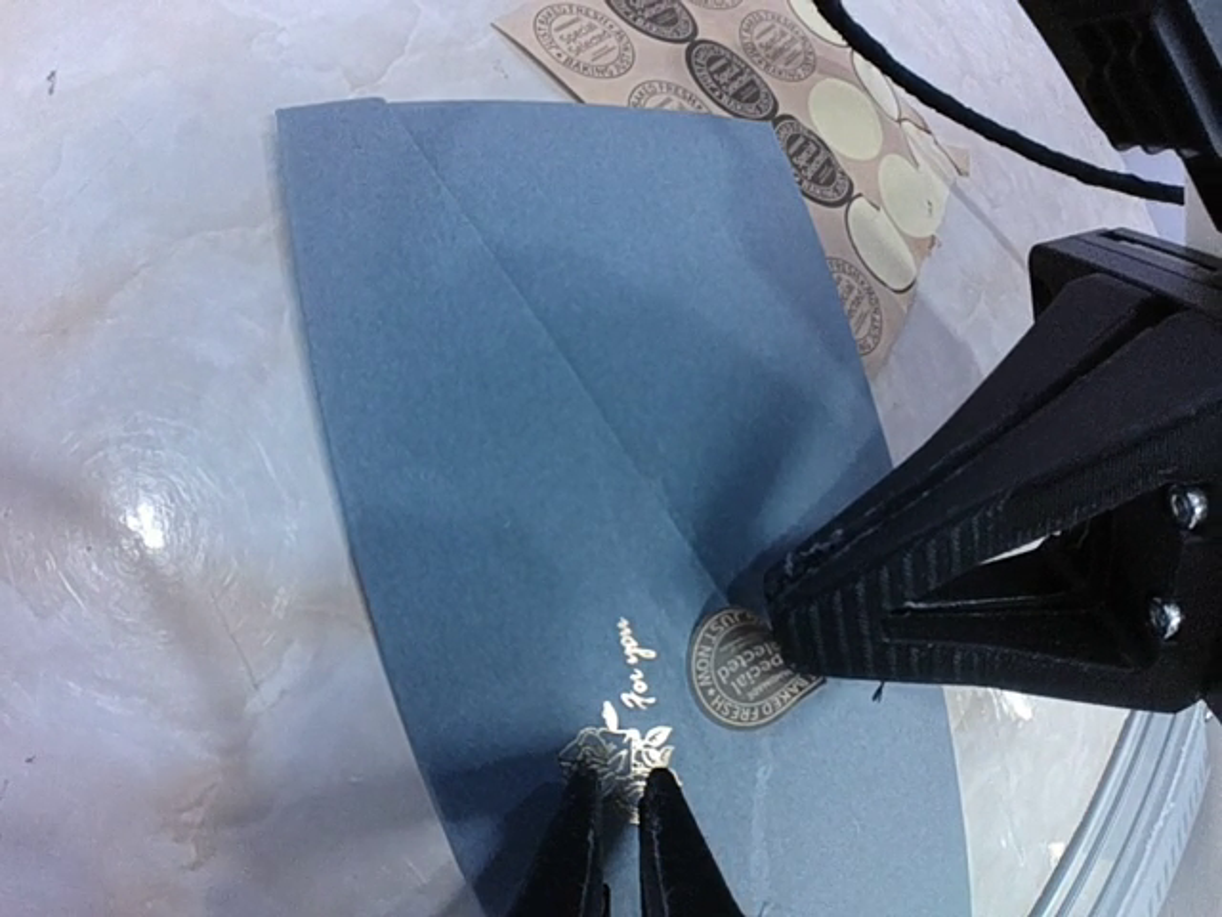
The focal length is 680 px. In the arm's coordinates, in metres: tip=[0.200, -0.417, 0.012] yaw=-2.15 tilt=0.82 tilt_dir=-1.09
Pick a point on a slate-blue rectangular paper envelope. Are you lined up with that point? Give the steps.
Slate-blue rectangular paper envelope: pixel (587, 367)
Going straight down, the gripper lands at: (608, 788)
Gap right in the image ≈ -0.004 m
Gap up in the image ≈ 0.068 m
Image right, in the arm's axes = (cos(yaw), sin(yaw)) = (cos(-2.15), sin(-2.15)) = (-0.547, -0.837)
Image up, in the arm's axes = (-sin(yaw), cos(yaw)) = (0.837, -0.547)
Move = gap right * image right + gap up * image up = -0.004 * (-0.547, -0.837) + 0.068 * (0.837, -0.547) = (0.059, -0.034) m
Goal = tip + move = (0.200, -0.417) + (0.059, -0.034) = (0.259, -0.451) m
Length of the move = sqrt(0.059^2 + (-0.034)^2) = 0.068 m
Lined up (within 0.02 m)? 0.068 >= 0.02, so no
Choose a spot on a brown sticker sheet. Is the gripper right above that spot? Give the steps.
Brown sticker sheet: pixel (770, 62)
Going straight down, the gripper lands at: (608, 788)
Gap right in the image ≈ 0.049 m
Gap up in the image ≈ 0.167 m
Image right, in the arm's axes = (cos(yaw), sin(yaw)) = (cos(-2.15), sin(-2.15)) = (-0.547, -0.837)
Image up, in the arm's axes = (-sin(yaw), cos(yaw)) = (0.837, -0.547)
Move = gap right * image right + gap up * image up = 0.049 * (-0.547, -0.837) + 0.167 * (0.837, -0.547) = (0.113, -0.132) m
Goal = tip + move = (0.200, -0.417) + (0.113, -0.132) = (0.313, -0.549) m
Length of the move = sqrt(0.113^2 + (-0.132)^2) = 0.174 m
Lined up (within 0.02 m)? 0.174 >= 0.02, so no
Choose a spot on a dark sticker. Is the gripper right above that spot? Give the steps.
Dark sticker: pixel (718, 71)
Going straight down, the gripper lands at: (608, 788)
Gap right in the image ≈ 0.031 m
Gap up in the image ≈ 0.153 m
Image right, in the arm's axes = (cos(yaw), sin(yaw)) = (cos(-2.15), sin(-2.15)) = (-0.547, -0.837)
Image up, in the arm's axes = (-sin(yaw), cos(yaw)) = (0.837, -0.547)
Move = gap right * image right + gap up * image up = 0.031 * (-0.547, -0.837) + 0.153 * (0.837, -0.547) = (0.111, -0.110) m
Goal = tip + move = (0.200, -0.417) + (0.111, -0.110) = (0.311, -0.527) m
Length of the move = sqrt(0.111^2 + (-0.110)^2) = 0.156 m
Lined up (within 0.02 m)? 0.156 >= 0.02, so no
